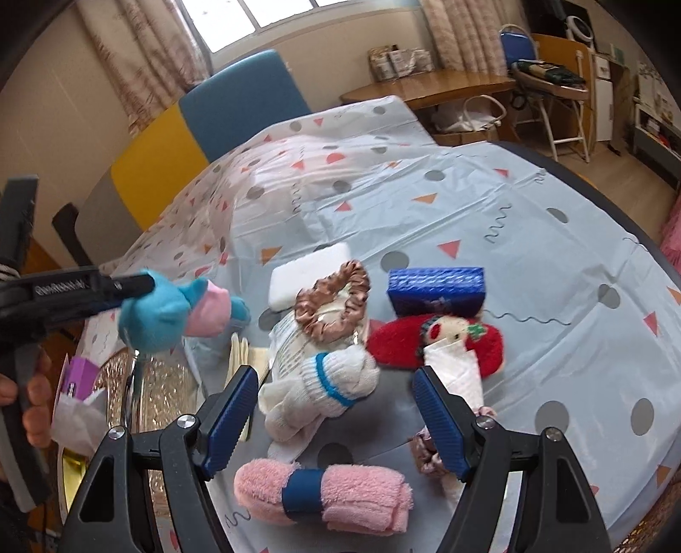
How far off is point [363, 508] from whoever took this picture? Answer in a sentence.
I'd say 4.4 in.
For this image, determine the depth of point [222, 170]. Answer in a sentence.
It's 23.9 in away.
Distance of point [426, 179] from the lens? Answer in a sentence.
It's about 13.0 in away.
Is point [113, 314] further back in the scene than point [307, 376]?
Yes.
So how far away from us is point [479, 337] in this picture? Answer in a sentence.
The camera is 5.9 in from point [479, 337].
